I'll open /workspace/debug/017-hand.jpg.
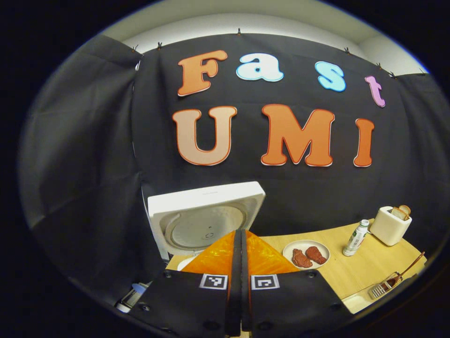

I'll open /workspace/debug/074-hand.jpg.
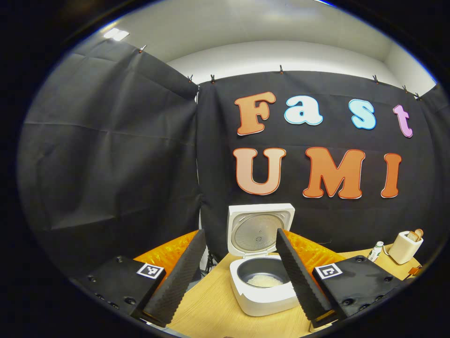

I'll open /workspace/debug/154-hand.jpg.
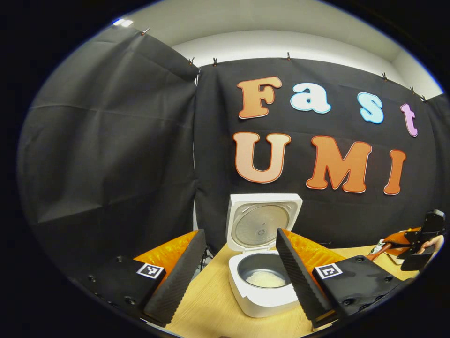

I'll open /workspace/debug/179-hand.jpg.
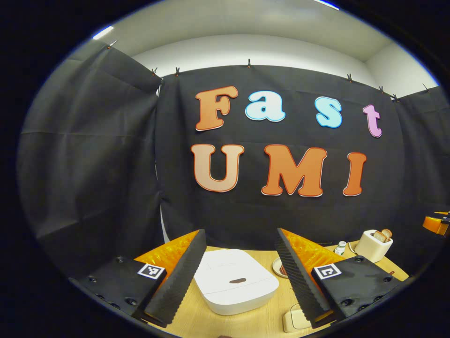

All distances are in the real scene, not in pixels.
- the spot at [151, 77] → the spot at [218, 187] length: 993 mm
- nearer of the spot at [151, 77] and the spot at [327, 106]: the spot at [327, 106]
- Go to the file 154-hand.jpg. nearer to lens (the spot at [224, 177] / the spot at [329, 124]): the spot at [329, 124]
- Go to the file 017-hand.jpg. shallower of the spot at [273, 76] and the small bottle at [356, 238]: the small bottle at [356, 238]
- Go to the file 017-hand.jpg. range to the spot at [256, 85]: 557 mm
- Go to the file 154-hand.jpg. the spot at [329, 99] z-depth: 574 mm
